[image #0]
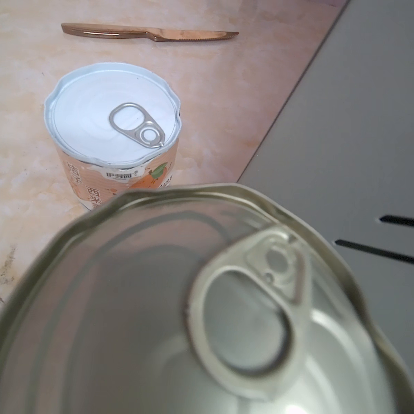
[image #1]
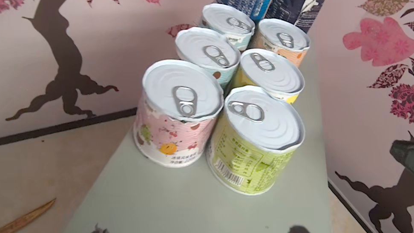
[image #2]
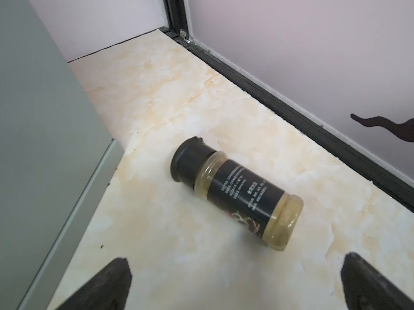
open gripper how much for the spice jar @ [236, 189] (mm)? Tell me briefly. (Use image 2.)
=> The breadth of the spice jar @ [236, 189] is about 34mm.
